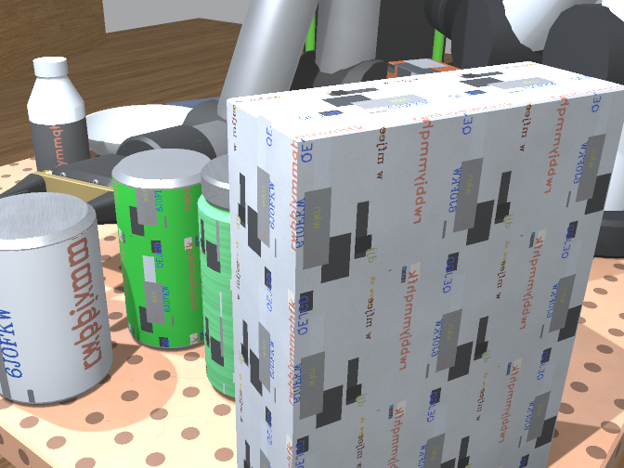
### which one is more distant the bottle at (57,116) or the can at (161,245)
the bottle

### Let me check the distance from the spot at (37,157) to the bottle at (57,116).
approx. 5.1 cm

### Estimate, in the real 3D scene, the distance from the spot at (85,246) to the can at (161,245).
approx. 5.2 cm

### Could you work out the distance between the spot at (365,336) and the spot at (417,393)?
approx. 4.7 cm

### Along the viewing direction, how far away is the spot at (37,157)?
approx. 66.5 cm

